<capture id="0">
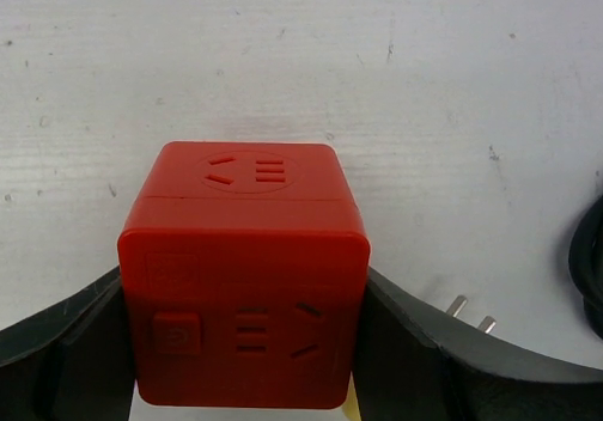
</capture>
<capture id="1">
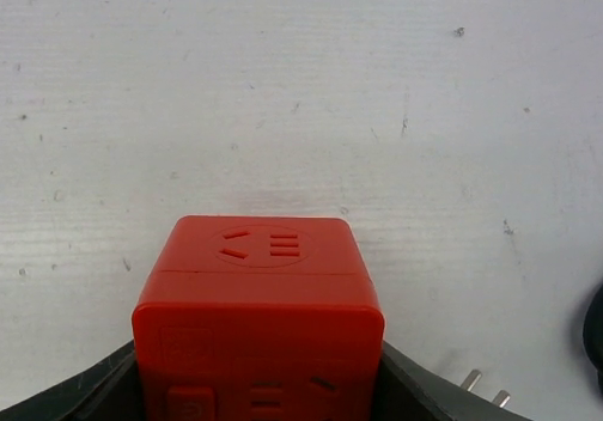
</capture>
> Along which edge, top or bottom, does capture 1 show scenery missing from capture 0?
Top
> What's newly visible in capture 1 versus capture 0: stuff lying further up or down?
Up
